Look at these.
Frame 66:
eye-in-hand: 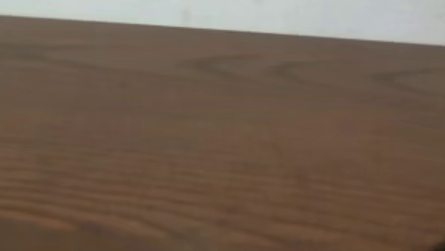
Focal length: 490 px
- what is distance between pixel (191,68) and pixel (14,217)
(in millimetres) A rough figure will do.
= 258
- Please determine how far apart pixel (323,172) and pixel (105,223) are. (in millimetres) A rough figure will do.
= 174
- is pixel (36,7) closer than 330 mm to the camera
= No.
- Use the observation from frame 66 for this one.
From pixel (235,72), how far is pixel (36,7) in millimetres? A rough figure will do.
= 286
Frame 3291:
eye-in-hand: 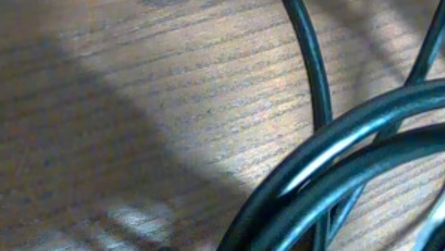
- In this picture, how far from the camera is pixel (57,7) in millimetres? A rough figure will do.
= 109
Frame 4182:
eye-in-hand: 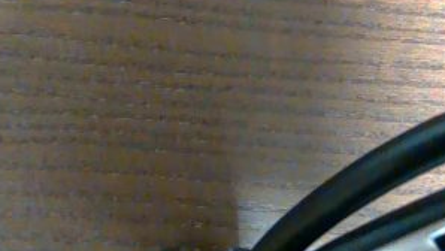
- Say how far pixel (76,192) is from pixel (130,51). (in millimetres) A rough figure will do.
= 29
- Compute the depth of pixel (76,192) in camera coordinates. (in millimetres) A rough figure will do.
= 93
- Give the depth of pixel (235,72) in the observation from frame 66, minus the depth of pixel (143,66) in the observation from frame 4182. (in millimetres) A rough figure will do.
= 437
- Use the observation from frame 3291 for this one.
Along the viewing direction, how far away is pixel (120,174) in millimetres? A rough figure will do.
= 117
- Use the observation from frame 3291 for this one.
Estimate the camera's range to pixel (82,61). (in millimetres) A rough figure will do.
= 113
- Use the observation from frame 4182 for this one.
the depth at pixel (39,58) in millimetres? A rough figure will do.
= 88
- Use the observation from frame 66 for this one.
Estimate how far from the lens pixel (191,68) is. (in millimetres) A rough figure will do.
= 530
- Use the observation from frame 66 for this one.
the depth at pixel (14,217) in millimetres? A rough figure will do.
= 335
